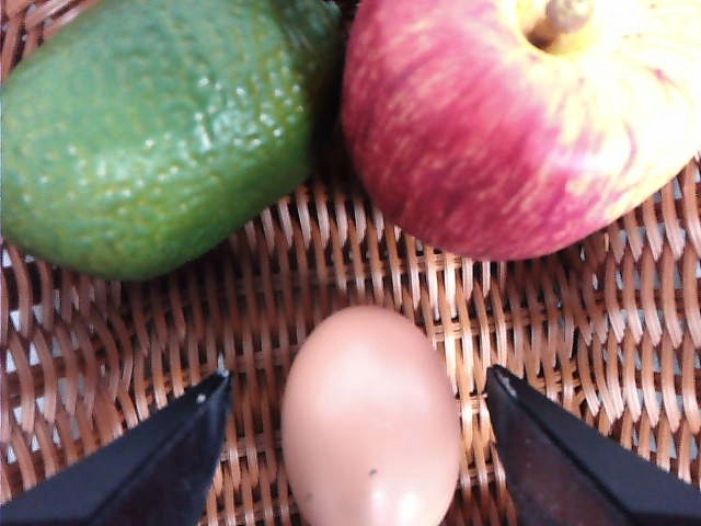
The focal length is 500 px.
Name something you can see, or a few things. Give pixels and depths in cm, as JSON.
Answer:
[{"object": "red-yellow apple", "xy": [516, 122], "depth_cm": 7.6}, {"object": "tan egg", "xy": [370, 422], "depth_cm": 10.7}, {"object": "avocado", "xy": [153, 132], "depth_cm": 8.9}]

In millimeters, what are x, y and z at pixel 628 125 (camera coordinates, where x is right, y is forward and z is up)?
(41, 77, 21)

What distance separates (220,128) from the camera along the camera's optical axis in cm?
9.3

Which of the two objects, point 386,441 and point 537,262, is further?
point 537,262

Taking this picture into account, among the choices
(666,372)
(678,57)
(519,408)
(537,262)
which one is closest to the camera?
(678,57)

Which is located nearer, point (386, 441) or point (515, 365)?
point (386, 441)

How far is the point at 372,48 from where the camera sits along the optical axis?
0.280 ft

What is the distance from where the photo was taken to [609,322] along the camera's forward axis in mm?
139

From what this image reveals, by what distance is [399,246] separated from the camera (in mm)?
146

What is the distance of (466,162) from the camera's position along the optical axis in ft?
0.264

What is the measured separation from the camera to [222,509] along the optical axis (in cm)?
14.5

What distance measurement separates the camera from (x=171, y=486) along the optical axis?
90 mm

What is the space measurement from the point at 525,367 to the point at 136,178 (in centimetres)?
11.6

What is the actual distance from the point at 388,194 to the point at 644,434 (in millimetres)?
97

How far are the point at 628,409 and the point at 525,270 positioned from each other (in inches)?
1.81

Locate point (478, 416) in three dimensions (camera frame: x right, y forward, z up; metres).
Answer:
(0.034, 0.148, -0.046)

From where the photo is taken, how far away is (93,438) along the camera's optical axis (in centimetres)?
12.7

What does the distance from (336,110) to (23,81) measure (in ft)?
0.194
